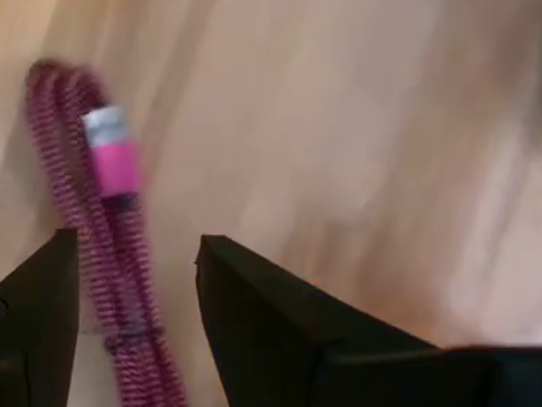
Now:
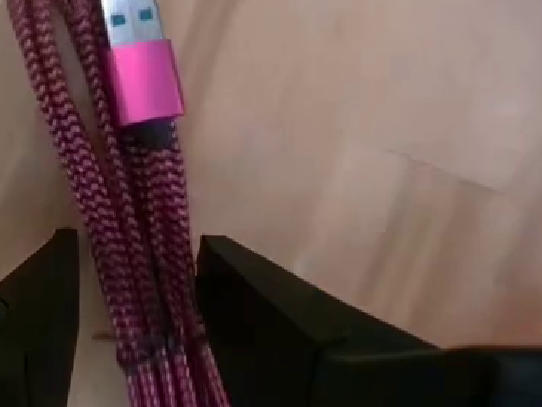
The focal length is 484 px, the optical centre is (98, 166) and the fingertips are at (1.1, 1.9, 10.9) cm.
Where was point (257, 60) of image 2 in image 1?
[190, 146]
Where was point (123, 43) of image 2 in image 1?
[101, 144]
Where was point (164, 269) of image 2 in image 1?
[132, 287]
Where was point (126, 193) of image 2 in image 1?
[107, 234]
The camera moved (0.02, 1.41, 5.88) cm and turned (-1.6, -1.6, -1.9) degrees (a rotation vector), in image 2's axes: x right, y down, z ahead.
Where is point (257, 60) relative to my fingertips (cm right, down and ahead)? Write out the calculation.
Same point in image 1: (190, 146)
Lens distortion: small
Corrected for the turn = (190, 146) rotated by (1.6, 1.6, 1.9) degrees = (205, 136)
Disparity in y = 136 - 60 = 76 px
Pixels from centre = 136 - 166 = -30 px
Depth = (focal length * move down - pixels from centre * move ahead) / disparity = (484 * 1.41 - (-30) * 5.88) / 76 = (682.44 - (-176.4)) / 76 = 858.84 / 76 = 11.3 cm
Right of the camera = (x - centre x) * depth / focal length = (257 - 98) * 11.3 / 484 = 3.7 cm
Down from the camera = (y - centre y) * depth / focal length = (60 - 166) * 11.3 / 484 = -2.5 cm
Offset = (right, down, depth) - fingertips = (3.7, -2.5, 11.3) - (1.1, 1.9, 10.9) = (2.6, -4.4, 0.4) cm
Between the fingers? no
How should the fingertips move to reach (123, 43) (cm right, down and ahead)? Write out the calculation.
Same point in image 1: (101, 144)
Lens distortion: small
Corrected for the turn = (101, 144) rotated by (1.6, 1.6, 1.9) degrees = (115, 131)
Disparity in y = 131 - 43 = 88 px
Pixels from centre = 131 - 166 = -35 px
Depth = (focal length * move down - pixels from centre * move ahead) / disparity = (484 * 1.41 - (-35) * 5.88) / 88 = (682.44 - (-205.8)) / 88 = 888.24 / 88 = 10.1 cm
Right of the camera = (x - centre x) * depth / focal length = (123 - 98) * 10.1 / 484 = 0.5 cm
Down from the camera = (y - centre y) * depth / focal length = (43 - 166) * 10.1 / 484 = -2.6 cm
Offset = (right, down, depth) - fingertips = (0.5, -2.6, 10.1) - (1.1, 1.9, 10.9) = (-0.6, -4.5, -0.8) cm
Between the fingers? no
